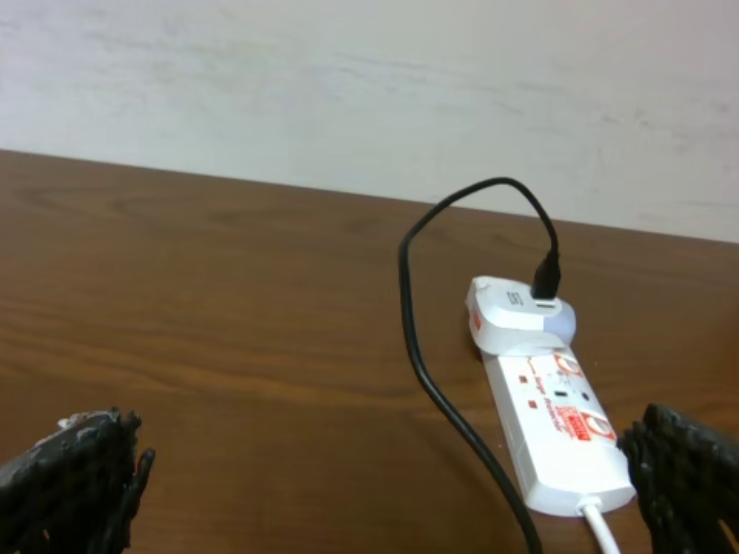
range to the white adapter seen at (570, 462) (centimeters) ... 27.2
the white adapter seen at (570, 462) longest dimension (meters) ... 0.150
